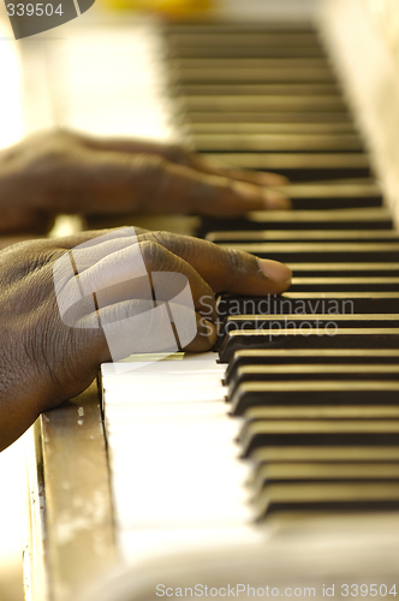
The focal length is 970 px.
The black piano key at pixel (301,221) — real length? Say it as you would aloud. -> Nine centimetres.
